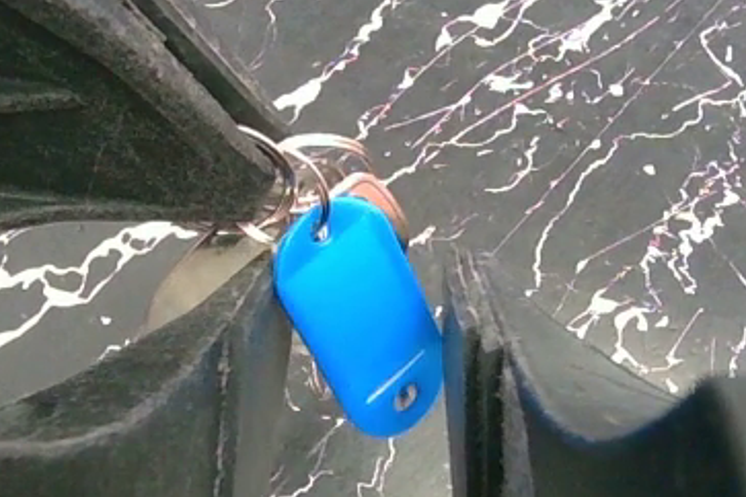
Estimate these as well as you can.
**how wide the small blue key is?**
21 mm

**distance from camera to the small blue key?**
129 mm

